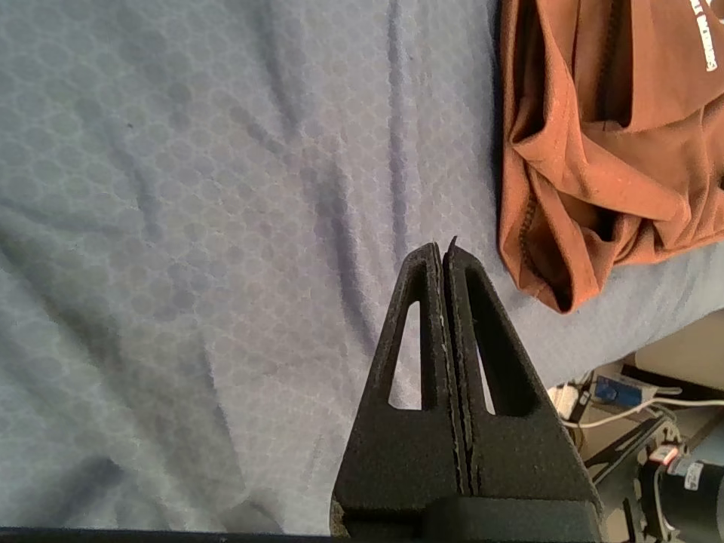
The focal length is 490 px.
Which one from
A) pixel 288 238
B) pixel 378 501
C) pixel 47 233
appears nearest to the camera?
pixel 378 501

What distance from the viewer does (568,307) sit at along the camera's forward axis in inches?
9.92

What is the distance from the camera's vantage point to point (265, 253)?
18.3cm

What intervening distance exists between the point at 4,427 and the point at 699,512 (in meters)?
0.627

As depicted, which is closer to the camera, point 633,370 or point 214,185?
point 214,185

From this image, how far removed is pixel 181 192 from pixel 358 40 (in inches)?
3.56

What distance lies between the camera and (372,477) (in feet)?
0.236

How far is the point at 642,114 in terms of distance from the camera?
273 mm

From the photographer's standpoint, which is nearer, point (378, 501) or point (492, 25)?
point (378, 501)

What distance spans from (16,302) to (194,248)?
2.30 inches

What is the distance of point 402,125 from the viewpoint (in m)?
0.212

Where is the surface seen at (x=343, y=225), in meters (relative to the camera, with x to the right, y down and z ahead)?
(-0.007, -0.019, 0.203)

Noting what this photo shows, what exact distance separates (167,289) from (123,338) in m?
0.019

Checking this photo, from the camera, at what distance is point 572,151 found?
247mm

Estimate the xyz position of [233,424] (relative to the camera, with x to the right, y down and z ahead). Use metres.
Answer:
(-0.048, 0.057, 0.186)

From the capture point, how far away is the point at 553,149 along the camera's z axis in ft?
0.766

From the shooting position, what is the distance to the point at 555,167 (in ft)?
0.795

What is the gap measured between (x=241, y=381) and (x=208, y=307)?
3.2cm

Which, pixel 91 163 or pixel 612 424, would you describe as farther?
pixel 612 424

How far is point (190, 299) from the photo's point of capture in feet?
0.548

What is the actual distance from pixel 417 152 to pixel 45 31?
13.8 centimetres

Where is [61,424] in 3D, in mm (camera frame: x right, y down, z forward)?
(-88, 45, 150)

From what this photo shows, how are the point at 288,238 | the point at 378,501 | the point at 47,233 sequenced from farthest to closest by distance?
the point at 288,238 → the point at 47,233 → the point at 378,501
